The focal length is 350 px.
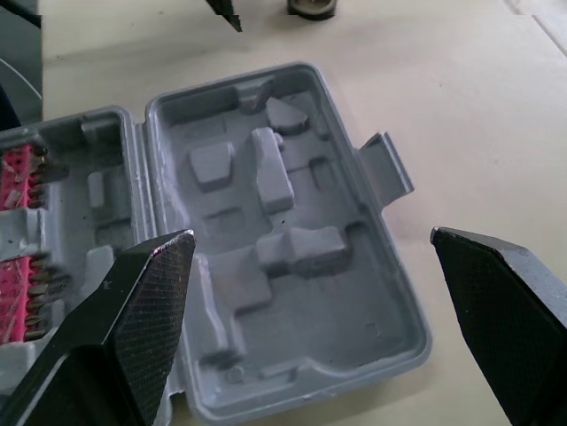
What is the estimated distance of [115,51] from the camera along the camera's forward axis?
10.85 inches

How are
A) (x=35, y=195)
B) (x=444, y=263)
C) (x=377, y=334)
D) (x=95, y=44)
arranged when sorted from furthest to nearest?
(x=95, y=44)
(x=35, y=195)
(x=377, y=334)
(x=444, y=263)

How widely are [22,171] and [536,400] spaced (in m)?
0.265

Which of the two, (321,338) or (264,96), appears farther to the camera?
(264,96)

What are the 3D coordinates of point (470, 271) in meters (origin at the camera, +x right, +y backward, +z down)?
(0.044, -0.081, 0.014)

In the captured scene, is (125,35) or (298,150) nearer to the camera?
(298,150)

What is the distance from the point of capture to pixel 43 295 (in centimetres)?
18.8

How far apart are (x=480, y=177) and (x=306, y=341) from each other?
14.9cm

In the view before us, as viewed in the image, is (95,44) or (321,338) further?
(95,44)

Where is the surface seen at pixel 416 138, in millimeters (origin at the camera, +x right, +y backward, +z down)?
(88, -233, -49)

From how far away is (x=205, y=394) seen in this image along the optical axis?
16.2cm

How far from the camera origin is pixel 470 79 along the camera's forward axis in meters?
0.254

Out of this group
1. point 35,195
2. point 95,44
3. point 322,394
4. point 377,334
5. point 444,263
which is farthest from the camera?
point 95,44

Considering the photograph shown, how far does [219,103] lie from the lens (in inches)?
9.34

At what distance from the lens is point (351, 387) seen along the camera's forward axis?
156 millimetres

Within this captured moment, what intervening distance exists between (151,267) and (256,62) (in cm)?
23.0

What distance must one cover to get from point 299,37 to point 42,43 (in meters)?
0.210

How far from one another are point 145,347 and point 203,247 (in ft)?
0.454

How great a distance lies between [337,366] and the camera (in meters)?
0.174

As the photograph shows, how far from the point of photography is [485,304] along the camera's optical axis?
7.5cm

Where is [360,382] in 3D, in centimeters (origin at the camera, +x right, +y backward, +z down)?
(3.4, -15.6, 7.7)

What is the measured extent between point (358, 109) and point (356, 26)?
0.280 feet

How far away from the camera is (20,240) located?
0.196m
